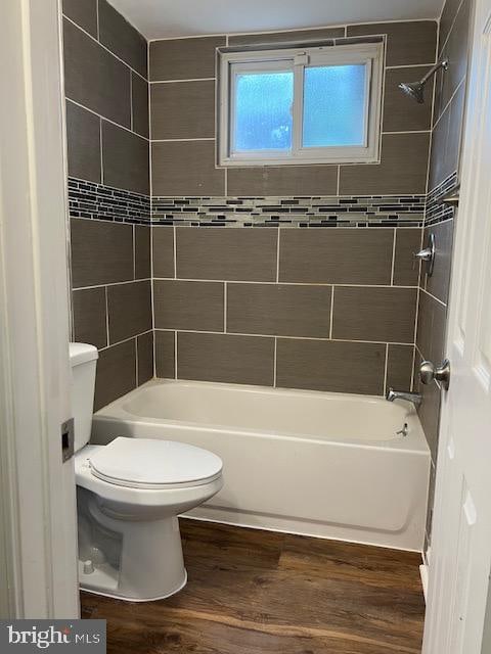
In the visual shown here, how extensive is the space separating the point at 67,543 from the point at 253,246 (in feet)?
6.94

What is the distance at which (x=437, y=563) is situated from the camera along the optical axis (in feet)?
3.89

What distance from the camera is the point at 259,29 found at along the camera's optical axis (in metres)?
2.52

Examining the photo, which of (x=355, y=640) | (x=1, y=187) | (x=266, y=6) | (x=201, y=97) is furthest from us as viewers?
(x=201, y=97)

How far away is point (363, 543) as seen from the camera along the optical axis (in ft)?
7.01

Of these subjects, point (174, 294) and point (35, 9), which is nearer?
point (35, 9)

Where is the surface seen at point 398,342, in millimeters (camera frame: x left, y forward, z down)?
(-814, 2645, 84)

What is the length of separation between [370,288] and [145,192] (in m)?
1.34

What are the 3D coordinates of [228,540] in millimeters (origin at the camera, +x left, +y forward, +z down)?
(73, 2158, 927)

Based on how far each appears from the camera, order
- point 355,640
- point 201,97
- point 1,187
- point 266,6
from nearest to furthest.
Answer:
point 1,187 → point 355,640 → point 266,6 → point 201,97

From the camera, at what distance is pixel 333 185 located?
261 centimetres

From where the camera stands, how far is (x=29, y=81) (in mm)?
655

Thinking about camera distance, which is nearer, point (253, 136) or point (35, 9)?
point (35, 9)

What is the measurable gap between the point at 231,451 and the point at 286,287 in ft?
3.19

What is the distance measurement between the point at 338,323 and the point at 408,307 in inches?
14.7

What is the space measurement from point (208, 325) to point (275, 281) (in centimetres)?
47

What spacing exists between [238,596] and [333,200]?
190 centimetres

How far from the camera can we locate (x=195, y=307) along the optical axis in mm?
2881

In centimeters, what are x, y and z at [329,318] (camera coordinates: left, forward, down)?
(-46, 271, -5)

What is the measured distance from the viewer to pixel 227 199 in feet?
8.98

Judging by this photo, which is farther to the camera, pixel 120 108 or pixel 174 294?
pixel 174 294

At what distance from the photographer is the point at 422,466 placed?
2.01 m

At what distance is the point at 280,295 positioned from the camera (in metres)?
2.75
